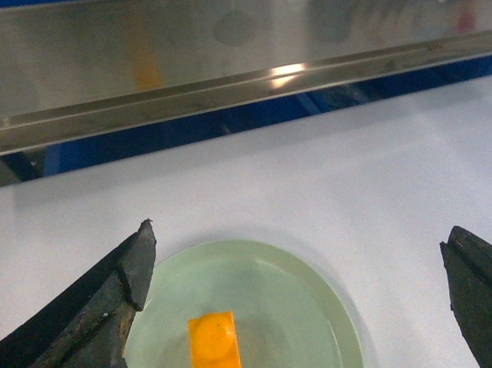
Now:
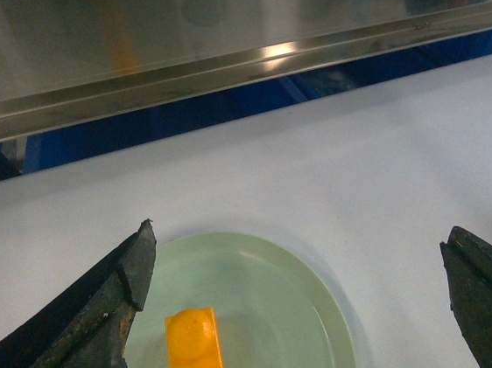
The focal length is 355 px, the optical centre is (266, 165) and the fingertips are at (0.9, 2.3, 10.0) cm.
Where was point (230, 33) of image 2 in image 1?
[256, 52]
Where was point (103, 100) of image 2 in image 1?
[123, 113]
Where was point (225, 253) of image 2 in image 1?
[241, 260]
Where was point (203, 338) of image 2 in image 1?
[225, 340]
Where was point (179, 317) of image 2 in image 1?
[202, 320]
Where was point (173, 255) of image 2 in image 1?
[192, 261]
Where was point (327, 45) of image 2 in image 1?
[345, 63]
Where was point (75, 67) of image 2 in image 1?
[97, 83]
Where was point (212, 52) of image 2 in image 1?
[237, 70]
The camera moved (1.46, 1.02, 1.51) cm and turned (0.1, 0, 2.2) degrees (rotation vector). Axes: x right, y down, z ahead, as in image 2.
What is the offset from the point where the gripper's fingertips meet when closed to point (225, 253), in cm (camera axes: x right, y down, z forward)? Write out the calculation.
Same point in image 1: (241, 260)
Lens distortion: small
Corrected for the turn = (241, 260) rotated by (-0.1, 0, -2.2) degrees = (245, 262)
Parallax in x = 245 - 225 = 20 px
Pixels from centre = 245 - 266 = -21 px
Depth = (focal length * move right - pixels from centre * move ahead) / parallax = (355 * 1.46 - (-21) * 1.51) / 20 = (518.3 - (-31.71)) / 20 = 550.01 / 20 = 27.5 cm
Right of the camera = (x - centre x) * depth / focal length = (225 - 266) * 27.5 / 355 = -3.2 cm
Down from the camera = (y - centre y) * depth / focal length = (253 - 165) * 27.5 / 355 = 6.8 cm
From the fingertips = (right, down, depth) - fingertips = (-3.2, 6.8, 27.5) - (0.9, 2.3, 10.0) = (-4.1, 4.5, 17.5) cm
Between the fingers? no
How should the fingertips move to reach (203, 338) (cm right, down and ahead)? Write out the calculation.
Same point in image 1: (225, 340)
Lens distortion: small
Corrected for the turn = (225, 340) rotated by (-0.1, 0, -2.2) degrees = (232, 342)
Parallax in x = 232 - 203 = 29 px
Pixels from centre = 232 - 266 = -34 px
Depth = (focal length * move right - pixels from centre * move ahead) / parallax = (355 * 1.46 - (-34) * 1.51) / 29 = (518.3 - (-51.34)) / 29 = 569.64 / 29 = 19.6 cm
Right of the camera: about -3.5 cm
Down from the camera: about 9.7 cm
From the fingertips = (right, down, depth) - fingertips = (-3.5, 9.7, 19.6) - (0.9, 2.3, 10.0) = (-4.4, 7.4, 9.6) cm
Between the fingers? no
